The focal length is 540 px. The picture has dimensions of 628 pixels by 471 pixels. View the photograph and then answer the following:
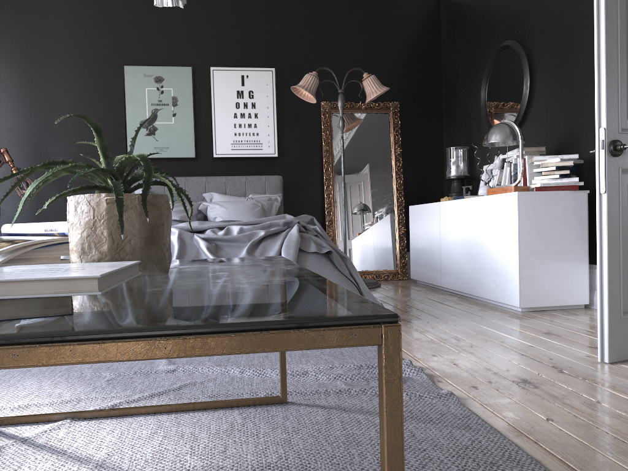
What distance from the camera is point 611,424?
178cm

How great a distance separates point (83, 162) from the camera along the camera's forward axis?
20.4ft

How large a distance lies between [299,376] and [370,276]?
4.23 metres

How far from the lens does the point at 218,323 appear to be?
604 millimetres

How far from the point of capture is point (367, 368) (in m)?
2.51

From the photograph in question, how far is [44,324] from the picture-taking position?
0.63 metres

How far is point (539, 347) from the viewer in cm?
288

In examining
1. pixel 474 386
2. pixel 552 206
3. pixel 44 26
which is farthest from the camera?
pixel 44 26

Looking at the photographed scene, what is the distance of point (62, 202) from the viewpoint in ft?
20.4

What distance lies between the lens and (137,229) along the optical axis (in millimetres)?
1233

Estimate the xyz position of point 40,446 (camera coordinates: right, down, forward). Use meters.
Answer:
(-0.86, 0.63, 1.71)

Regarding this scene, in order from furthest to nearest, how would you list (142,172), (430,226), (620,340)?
(430,226) > (620,340) > (142,172)

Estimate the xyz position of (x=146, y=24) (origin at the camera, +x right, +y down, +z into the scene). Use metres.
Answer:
(-1.93, -2.57, 6.29)

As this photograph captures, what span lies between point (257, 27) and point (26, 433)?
224 inches

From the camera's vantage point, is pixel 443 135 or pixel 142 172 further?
pixel 443 135

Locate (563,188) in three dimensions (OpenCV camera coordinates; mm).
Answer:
(1830, -423, 3981)

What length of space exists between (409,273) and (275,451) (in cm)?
537

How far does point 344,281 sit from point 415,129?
11.9 ft

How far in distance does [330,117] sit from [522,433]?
17.5ft

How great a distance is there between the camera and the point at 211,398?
2141 millimetres

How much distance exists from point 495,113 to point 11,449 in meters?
5.09

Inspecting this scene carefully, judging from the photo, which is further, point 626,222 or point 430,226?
point 430,226

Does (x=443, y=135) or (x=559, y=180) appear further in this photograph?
(x=443, y=135)
